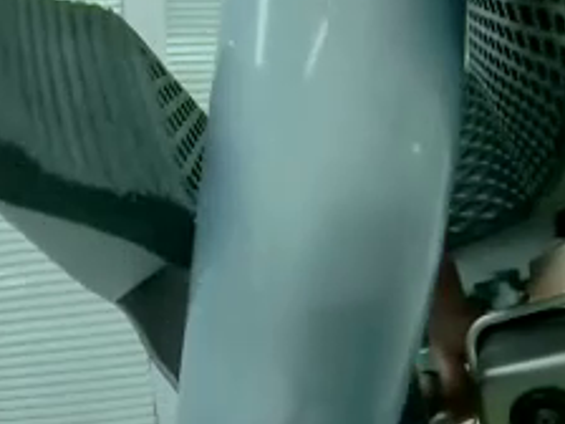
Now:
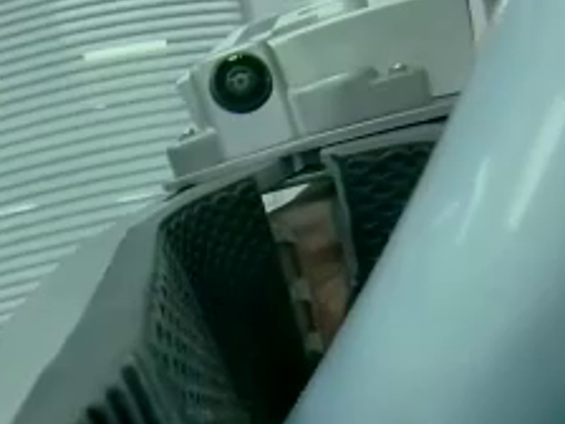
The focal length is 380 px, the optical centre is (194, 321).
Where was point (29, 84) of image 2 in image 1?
hidden
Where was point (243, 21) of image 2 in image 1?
hidden
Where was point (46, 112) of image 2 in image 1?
hidden
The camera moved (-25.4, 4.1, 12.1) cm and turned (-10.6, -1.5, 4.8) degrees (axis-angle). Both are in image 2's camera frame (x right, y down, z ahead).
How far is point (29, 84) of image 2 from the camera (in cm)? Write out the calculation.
Same point in image 1: hidden, so can't triangulate
Depth by eye: about 56.0 cm
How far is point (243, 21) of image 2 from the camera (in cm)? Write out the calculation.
Same point in image 1: hidden, so can't triangulate
Depth by eye: about 56.4 cm
